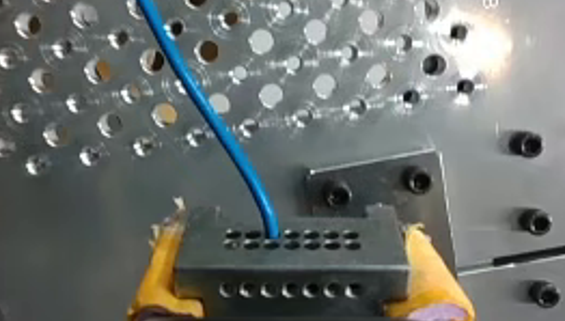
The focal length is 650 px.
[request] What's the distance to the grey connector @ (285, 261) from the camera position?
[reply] 11 cm from the camera.
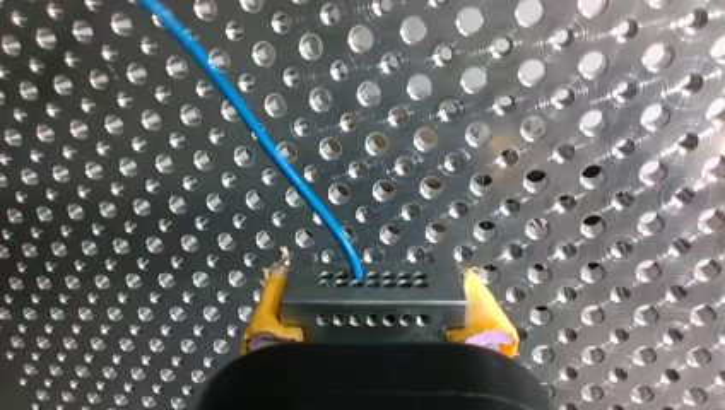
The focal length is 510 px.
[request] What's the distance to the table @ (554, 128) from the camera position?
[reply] 19 cm from the camera.
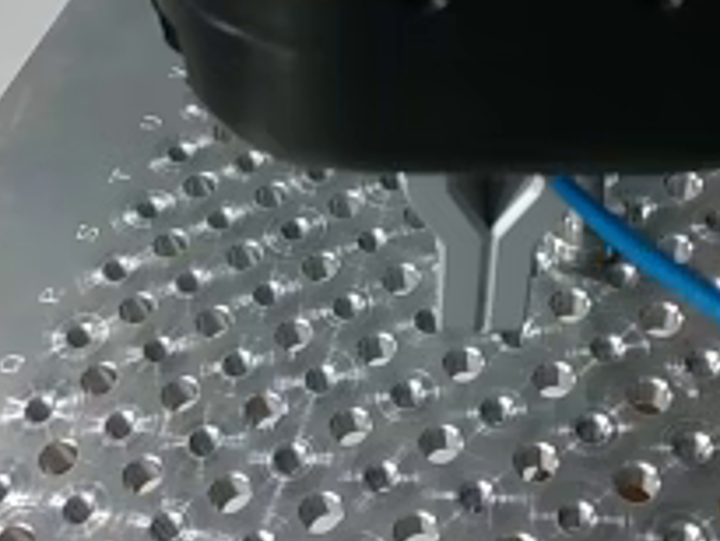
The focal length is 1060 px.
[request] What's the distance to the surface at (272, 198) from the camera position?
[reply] 27 cm from the camera.
